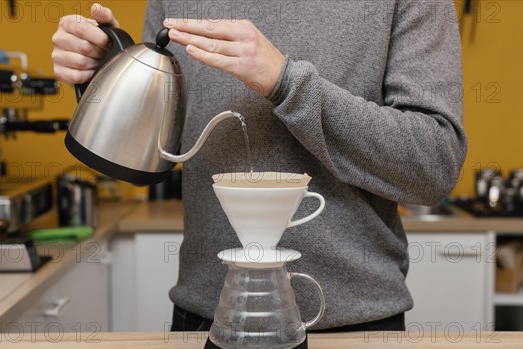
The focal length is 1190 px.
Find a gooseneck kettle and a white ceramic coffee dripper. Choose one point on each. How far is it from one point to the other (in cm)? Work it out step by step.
Gooseneck kettle: at (134, 113), depth ≈ 159.4 cm
White ceramic coffee dripper: at (263, 204), depth ≈ 143.0 cm
Offset in the image plane ≈ 21.1 cm
Depth offset = 159.4 - 143.0 = 16.4 cm
Distance = √(offset in the image plane² + depth offset²) = √(21.1² + 16.4²) = 26.7 cm
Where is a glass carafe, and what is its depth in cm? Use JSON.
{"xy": [260, 306], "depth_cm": 145.0}
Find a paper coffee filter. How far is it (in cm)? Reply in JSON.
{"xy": [261, 180], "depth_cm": 146.3}
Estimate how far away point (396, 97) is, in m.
1.654
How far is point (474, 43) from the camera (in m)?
3.507
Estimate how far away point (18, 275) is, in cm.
223.9
